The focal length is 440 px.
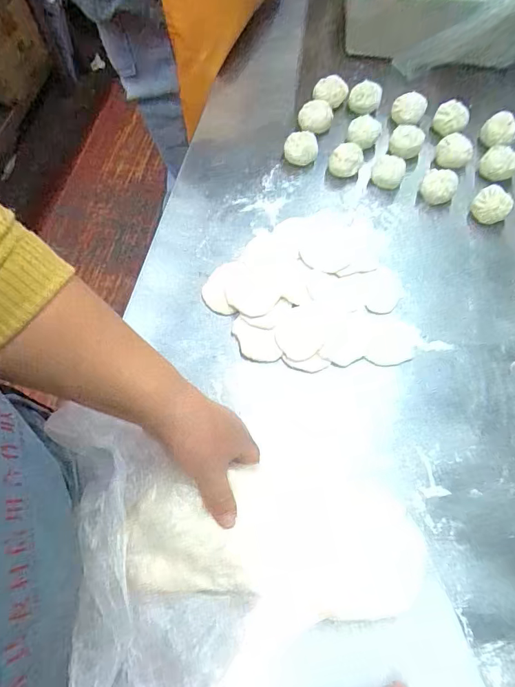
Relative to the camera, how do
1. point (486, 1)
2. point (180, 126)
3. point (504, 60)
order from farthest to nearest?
1. point (180, 126)
2. point (504, 60)
3. point (486, 1)

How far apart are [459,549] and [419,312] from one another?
234 millimetres

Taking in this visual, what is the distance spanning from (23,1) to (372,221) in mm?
1412

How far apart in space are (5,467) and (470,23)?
635 millimetres

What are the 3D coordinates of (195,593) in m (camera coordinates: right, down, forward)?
(-0.051, 0.203, 0.356)

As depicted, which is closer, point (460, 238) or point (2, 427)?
point (2, 427)

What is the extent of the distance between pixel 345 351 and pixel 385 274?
0.341 ft

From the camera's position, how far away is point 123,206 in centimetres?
147.5

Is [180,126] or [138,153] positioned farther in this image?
[138,153]

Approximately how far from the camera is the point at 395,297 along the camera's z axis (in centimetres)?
48.0

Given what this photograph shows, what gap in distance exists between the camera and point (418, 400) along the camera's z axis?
1.444 feet

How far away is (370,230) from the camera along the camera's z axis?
510mm

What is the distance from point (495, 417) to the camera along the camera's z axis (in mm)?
434

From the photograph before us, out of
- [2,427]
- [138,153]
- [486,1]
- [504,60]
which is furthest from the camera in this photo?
[138,153]

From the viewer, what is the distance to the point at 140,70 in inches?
25.03

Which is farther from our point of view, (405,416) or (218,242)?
(218,242)

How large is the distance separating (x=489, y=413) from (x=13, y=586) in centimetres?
41.7

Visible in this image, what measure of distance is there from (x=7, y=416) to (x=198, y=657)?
237mm

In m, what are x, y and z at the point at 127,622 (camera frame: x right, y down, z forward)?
(-0.092, 0.197, 0.310)

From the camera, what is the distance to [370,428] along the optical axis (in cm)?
43.3

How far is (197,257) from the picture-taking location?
0.504 m

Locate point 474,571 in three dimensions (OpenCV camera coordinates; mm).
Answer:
(192, 201, 388)

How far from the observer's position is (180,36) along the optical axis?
57.8 centimetres
